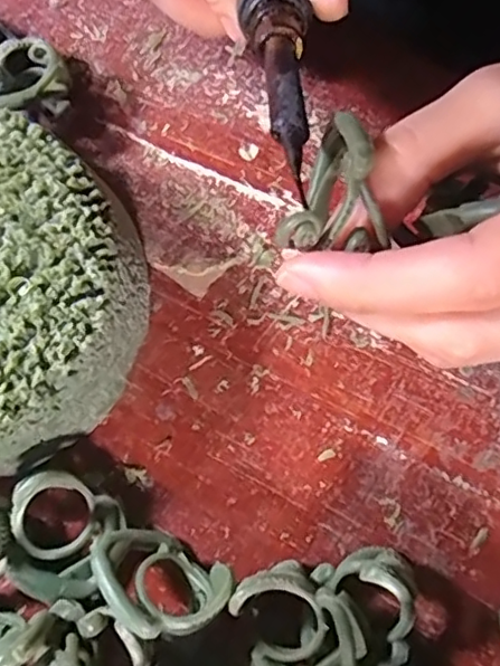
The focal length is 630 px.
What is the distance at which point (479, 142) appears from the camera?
0.14 metres

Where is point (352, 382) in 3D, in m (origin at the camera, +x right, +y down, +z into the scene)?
(0.033, 0.015, 0.208)

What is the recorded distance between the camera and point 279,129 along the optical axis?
14.3cm

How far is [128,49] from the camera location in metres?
0.23

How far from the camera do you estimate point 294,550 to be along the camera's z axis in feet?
0.65

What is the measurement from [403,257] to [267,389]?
0.09 meters

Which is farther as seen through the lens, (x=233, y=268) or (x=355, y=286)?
(x=233, y=268)

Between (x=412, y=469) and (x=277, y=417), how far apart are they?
0.04m

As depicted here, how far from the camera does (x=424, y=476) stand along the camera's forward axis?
7.99 inches

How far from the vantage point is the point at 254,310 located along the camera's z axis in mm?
211

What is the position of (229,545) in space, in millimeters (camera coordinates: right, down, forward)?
(-6, 64, 197)

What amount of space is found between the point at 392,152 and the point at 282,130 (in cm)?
2.6

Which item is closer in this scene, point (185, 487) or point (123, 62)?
point (185, 487)

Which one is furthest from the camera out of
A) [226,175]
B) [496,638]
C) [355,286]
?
[226,175]

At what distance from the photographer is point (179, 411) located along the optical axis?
20.4 cm

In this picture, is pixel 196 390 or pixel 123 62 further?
pixel 123 62

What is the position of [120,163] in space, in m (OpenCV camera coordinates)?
(-0.047, -0.061, 0.219)

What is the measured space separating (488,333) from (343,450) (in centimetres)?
7.9

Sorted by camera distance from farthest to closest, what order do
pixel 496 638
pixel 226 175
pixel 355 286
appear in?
pixel 226 175 > pixel 496 638 > pixel 355 286

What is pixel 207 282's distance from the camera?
21.2cm

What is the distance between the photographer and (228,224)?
0.710 feet

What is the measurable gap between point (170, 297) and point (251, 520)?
7.5 cm

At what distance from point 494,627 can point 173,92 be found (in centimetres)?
20.2
